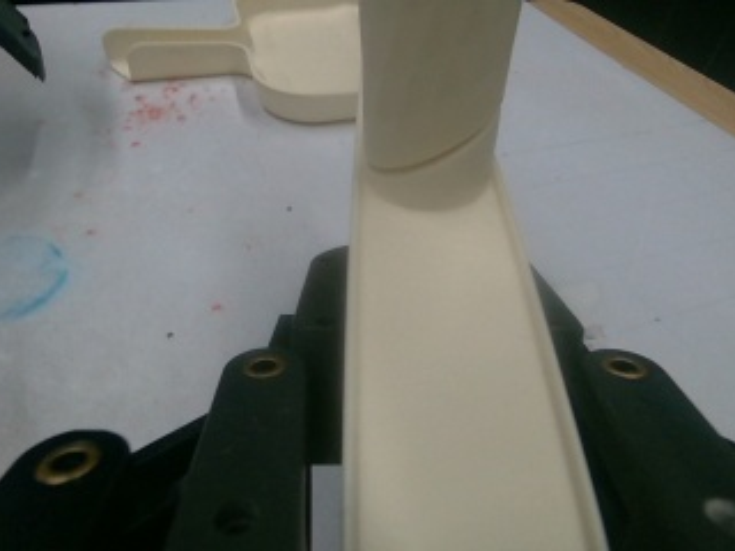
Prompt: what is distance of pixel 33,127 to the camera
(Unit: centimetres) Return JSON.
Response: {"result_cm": 26.7}

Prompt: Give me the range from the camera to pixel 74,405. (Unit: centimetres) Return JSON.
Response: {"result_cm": 15.7}

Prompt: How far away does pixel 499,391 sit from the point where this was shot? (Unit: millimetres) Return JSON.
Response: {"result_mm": 72}

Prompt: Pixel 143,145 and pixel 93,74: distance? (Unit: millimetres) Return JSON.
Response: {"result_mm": 93}

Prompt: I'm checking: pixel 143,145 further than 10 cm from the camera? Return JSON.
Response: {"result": true}

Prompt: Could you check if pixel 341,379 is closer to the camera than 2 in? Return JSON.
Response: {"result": false}

